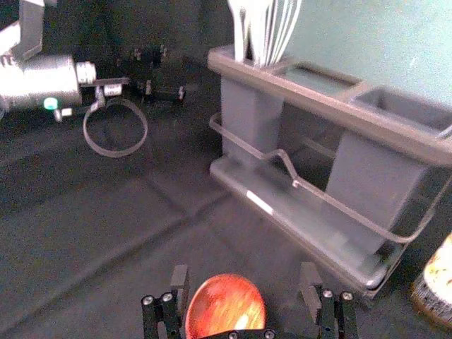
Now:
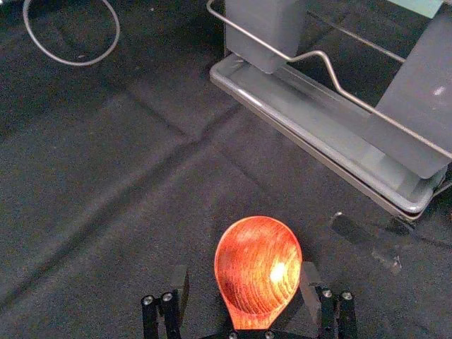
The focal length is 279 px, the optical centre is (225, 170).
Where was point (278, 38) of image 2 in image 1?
[257, 141]
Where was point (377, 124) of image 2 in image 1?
[328, 207]
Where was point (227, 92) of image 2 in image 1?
[221, 183]
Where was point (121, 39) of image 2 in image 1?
[146, 141]
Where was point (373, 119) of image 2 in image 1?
[325, 204]
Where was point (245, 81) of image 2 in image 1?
[235, 175]
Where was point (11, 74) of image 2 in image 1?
[60, 160]
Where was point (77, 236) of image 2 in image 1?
[77, 285]
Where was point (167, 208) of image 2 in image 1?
[157, 269]
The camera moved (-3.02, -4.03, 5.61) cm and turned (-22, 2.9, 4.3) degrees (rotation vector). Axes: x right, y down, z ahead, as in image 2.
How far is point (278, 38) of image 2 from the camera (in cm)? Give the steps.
Match in image 1: (257, 141)
Lens distortion: small
Corrected for the turn = (257, 141) rotated by (22, -2.9, -4.3) degrees = (239, 20)
Disparity in x = 239 - 278 = -39 px
Pixels from centre = 239 - 225 = 14 px
Depth = (focal length * move right - pixels from centre * move ahead) / disparity = (279 * (-3.02) - 14 * 5.61) / (-39) = (-842.58 - 78.54) / (-39) = -921.12 / (-39) = 23.6 cm
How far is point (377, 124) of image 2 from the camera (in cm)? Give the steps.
Match in image 1: (328, 207)
Lens distortion: small
Corrected for the turn = (328, 207) rotated by (22, -2.9, -4.3) degrees = (313, 91)
Disparity in x = 313 - 377 = -64 px
Pixels from centre = 313 - 225 = 88 px
Depth = (focal length * move right - pixels from centre * move ahead) / disparity = (279 * (-3.02) - 88 * 5.61) / (-64) = (-842.58 - 493.68) / (-64) = -1336.26 / (-64) = 20.9 cm
